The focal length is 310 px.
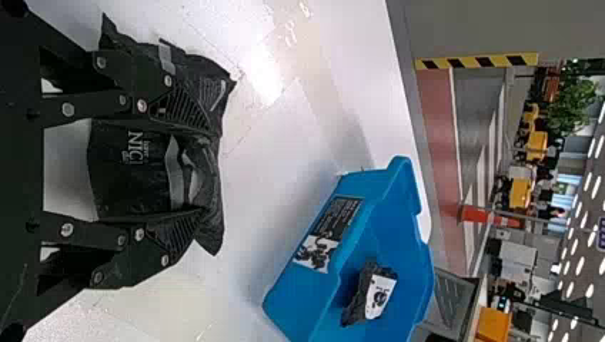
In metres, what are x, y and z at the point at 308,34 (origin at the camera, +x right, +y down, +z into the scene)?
(0.006, -0.130, 0.296)

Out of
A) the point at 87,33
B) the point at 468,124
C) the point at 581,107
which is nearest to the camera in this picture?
the point at 87,33

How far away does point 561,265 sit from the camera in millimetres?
7885

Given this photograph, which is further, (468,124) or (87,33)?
(468,124)

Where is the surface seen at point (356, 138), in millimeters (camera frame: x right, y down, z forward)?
(67, -39, 391)

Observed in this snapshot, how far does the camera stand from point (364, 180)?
34.2cm

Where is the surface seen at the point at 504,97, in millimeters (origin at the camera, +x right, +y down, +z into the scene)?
(4155, -1496, 6315)

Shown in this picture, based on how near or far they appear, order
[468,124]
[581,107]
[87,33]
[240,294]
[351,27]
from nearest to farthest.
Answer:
[87,33], [240,294], [351,27], [468,124], [581,107]

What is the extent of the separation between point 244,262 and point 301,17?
0.753 feet

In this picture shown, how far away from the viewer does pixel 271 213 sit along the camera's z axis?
0.291 metres

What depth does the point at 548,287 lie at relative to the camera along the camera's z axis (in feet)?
26.359

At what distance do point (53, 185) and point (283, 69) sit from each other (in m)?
0.190

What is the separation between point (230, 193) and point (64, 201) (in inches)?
4.38

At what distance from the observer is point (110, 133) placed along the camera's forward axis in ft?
0.542

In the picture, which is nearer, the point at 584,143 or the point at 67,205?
the point at 67,205

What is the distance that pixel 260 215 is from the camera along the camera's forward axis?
0.280 m

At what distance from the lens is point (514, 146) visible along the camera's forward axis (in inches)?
335.99

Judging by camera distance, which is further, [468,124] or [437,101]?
[468,124]

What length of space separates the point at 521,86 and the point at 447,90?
544.1cm

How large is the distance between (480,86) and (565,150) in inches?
251.29

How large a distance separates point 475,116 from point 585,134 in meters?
6.194

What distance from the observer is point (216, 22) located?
21.9cm

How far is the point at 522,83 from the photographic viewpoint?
703.8 cm
